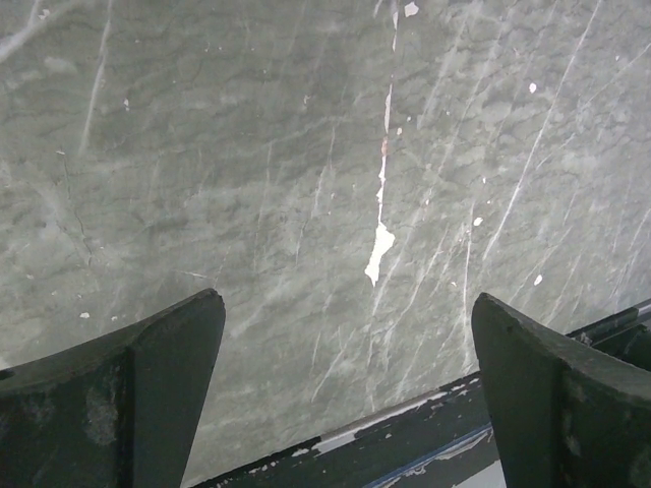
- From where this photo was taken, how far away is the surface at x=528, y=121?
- 28.7 cm
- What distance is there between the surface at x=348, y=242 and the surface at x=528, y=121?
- 15.5 cm
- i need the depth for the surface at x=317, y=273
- 24.5 cm
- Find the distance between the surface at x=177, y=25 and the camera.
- 17.4 cm
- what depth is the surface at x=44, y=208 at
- 17.4 cm
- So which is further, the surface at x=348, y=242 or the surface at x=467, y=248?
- The surface at x=467, y=248
